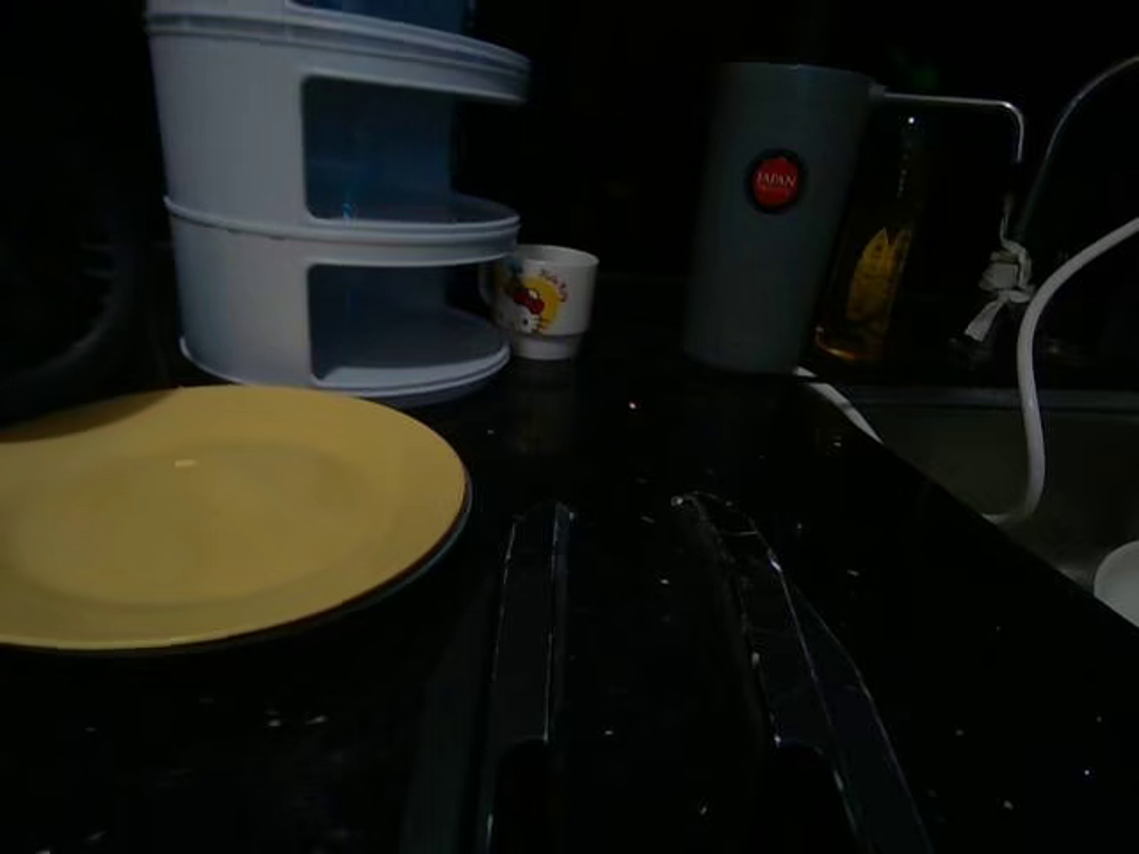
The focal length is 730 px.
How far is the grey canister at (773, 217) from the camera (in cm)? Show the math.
Real size ≈ 11.1 cm
Edge pixels: (700, 205), (836, 228)
Size in pixels = sqrt((836 - 700)^2 + (228 - 205)^2) = 138 px
Distance = focal length * real size / size in pixels = 730 * 11.1 / 138 = 58.7 cm
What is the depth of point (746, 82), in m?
0.54
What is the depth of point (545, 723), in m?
0.07
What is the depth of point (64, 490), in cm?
31.1
